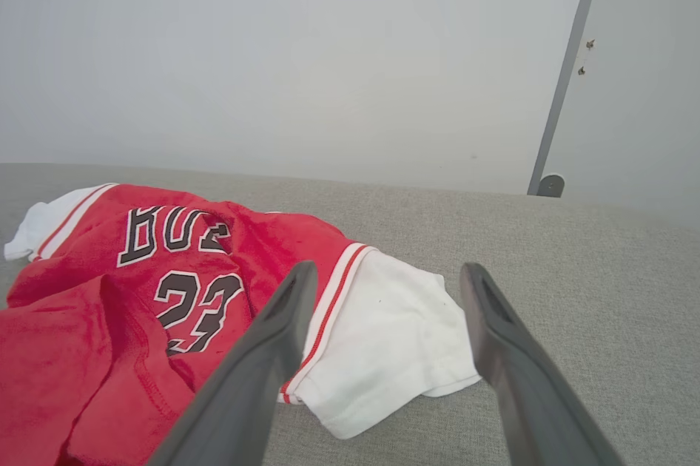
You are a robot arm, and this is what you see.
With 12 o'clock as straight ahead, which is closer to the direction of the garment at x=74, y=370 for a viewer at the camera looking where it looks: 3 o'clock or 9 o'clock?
9 o'clock
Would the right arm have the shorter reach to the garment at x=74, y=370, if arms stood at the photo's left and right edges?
no
